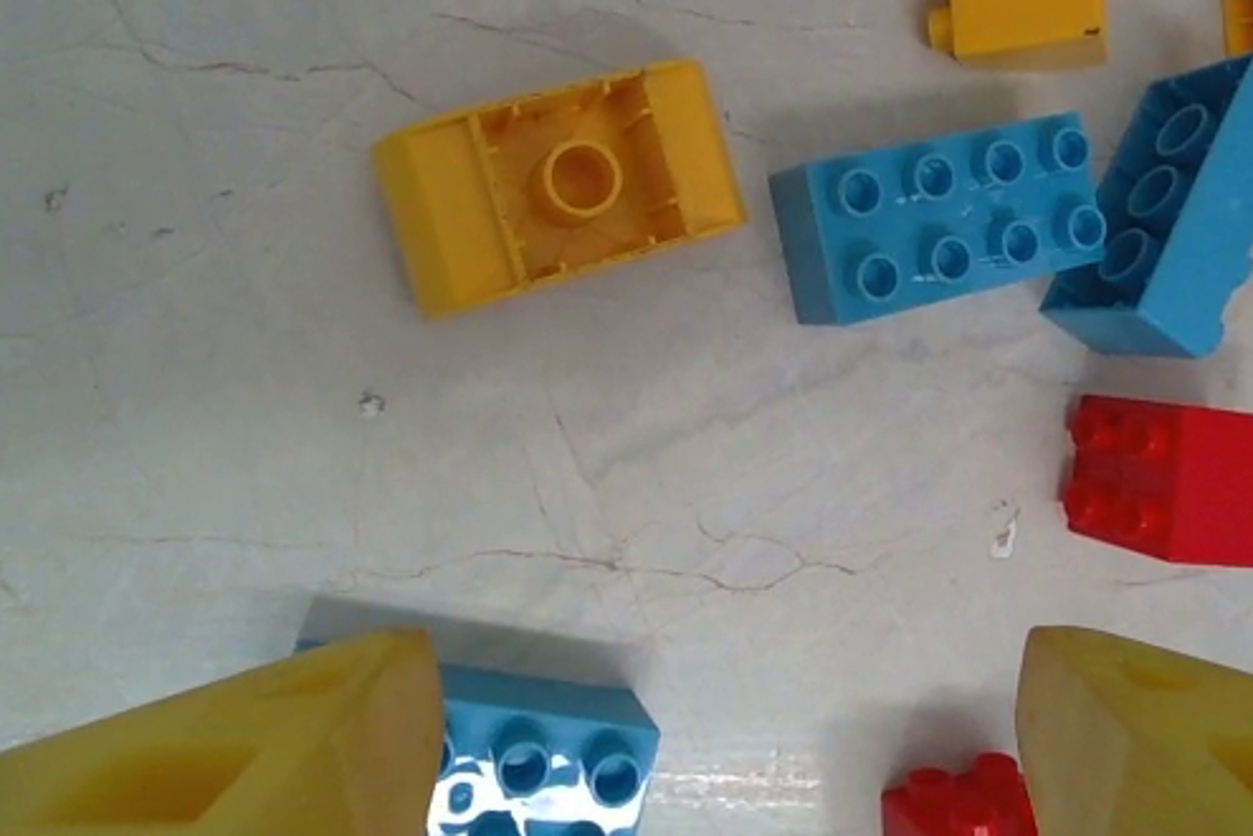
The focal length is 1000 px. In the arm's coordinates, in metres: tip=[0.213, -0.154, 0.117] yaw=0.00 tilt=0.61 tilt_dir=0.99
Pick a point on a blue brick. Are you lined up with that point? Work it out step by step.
Blue brick: at (527, 773)
Spot straight below the gripper: (530, 520)
Error right in the image ≈ -0.004 m
Error up in the image ≈ -0.040 m
Image right, in the arm's axes = (cos(yaw), sin(yaw)) = (cos(0.00), sin(0.00)) = (1.000, 0.000)
Image up, in the arm's axes = (-sin(yaw), cos(yaw)) = (0.000, 1.000)
Move = error right × image right + error up × image up = -0.004 × (1.000, 0.000) + (-0.040) × (0.000, 1.000) = (-0.004, -0.040) m
New position = tip + move = (0.213, -0.154) + (-0.004, -0.040) = (0.209, -0.194) m
Length of the move = √((-0.004)² + (-0.040)²) = 0.040 m
Lined up (within 0.02 m)? 0.040 ≥ 0.02, so no
